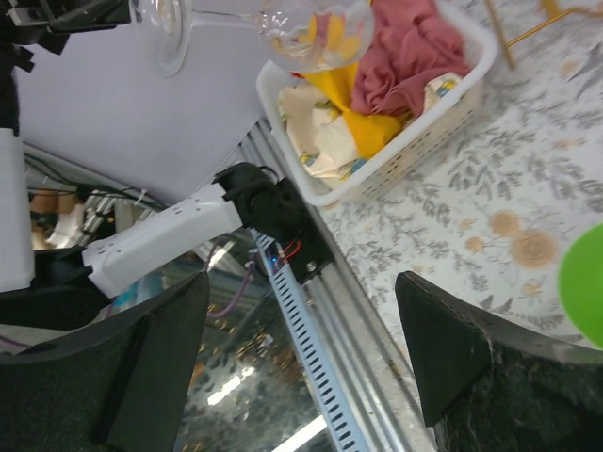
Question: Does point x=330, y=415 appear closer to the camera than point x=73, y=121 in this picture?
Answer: Yes.

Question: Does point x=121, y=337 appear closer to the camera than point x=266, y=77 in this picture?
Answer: Yes.

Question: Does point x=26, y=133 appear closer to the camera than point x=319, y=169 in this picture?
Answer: No.

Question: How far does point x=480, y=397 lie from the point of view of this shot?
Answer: ~7.7 cm.

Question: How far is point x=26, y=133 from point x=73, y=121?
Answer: ~7.7 cm.

